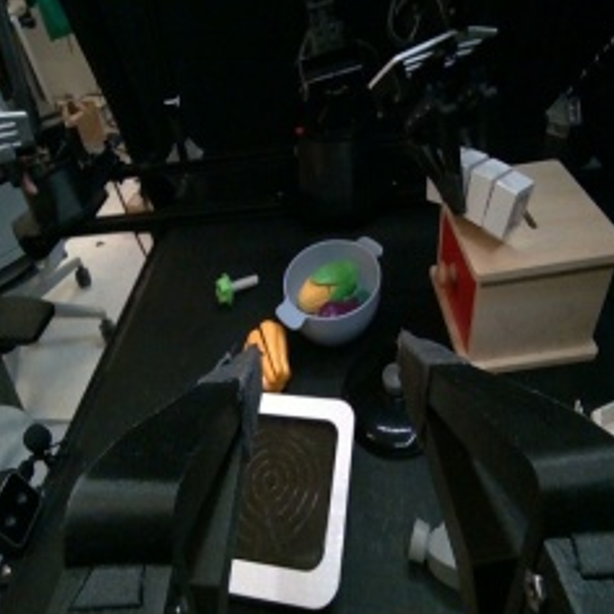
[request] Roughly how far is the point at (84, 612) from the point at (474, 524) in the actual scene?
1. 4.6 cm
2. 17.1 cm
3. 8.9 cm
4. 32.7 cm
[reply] 3
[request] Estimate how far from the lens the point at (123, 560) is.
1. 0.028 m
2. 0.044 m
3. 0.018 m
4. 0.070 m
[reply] 4
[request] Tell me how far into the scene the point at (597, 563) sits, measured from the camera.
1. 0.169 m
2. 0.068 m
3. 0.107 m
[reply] 2
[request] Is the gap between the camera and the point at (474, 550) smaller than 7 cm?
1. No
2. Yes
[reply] 1
